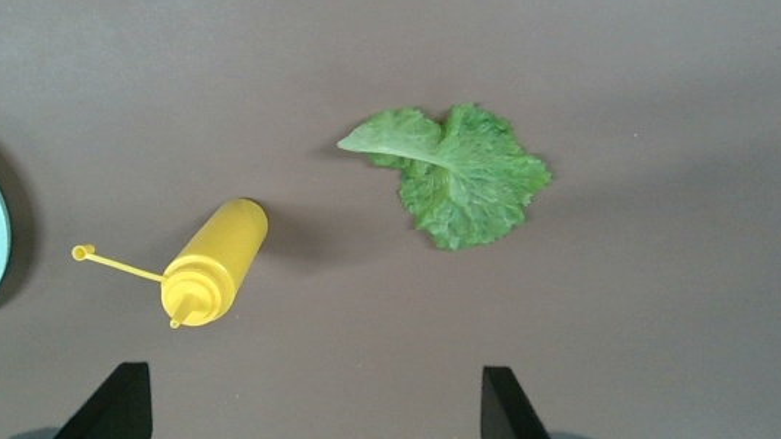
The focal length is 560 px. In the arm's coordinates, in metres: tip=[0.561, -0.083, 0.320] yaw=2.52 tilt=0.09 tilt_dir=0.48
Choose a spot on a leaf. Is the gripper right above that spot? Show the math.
Leaf: pixel (469, 179)
Going straight down, the gripper lands at: (357, 170)
Offset right in the image: about 0.092 m
Offset up in the image: about -0.005 m
Image right, in the arm's axes = (cos(yaw), sin(yaw)) = (cos(2.52), sin(2.52)) = (-0.813, 0.582)
Image up, in the arm's axes = (-sin(yaw), cos(yaw)) = (-0.582, -0.813)
Move = offset right * image right + offset up * image up = 0.092 * (-0.813, 0.582) + (-0.005) * (-0.582, -0.813) = (-0.072, 0.058) m
Goal = tip + move = (0.561, -0.083) + (-0.072, 0.058) = (0.489, -0.025) m
Length of the move = sqrt((-0.072)^2 + 0.058^2) = 0.092 m
Lined up (within 0.02 m)? 0.092 >= 0.02, so no
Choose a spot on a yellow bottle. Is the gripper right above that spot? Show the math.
Yellow bottle: pixel (201, 281)
Going straight down, the gripper lands at: (357, 170)
Offset right in the image: about -0.094 m
Offset up in the image: about -0.043 m
Image right, in the arm's axes = (cos(yaw), sin(yaw)) = (cos(2.52), sin(2.52)) = (-0.813, 0.582)
Image up, in the arm's axes = (-sin(yaw), cos(yaw)) = (-0.582, -0.813)
Move = offset right * image right + offset up * image up = -0.094 * (-0.813, 0.582) + (-0.043) * (-0.582, -0.813) = (0.101, -0.020) m
Goal = tip + move = (0.561, -0.083) + (0.101, -0.020) = (0.662, -0.103) m
Length of the move = sqrt(0.101^2 + (-0.020)^2) = 0.103 m
Lined up (within 0.02 m)? 0.103 >= 0.02, so no
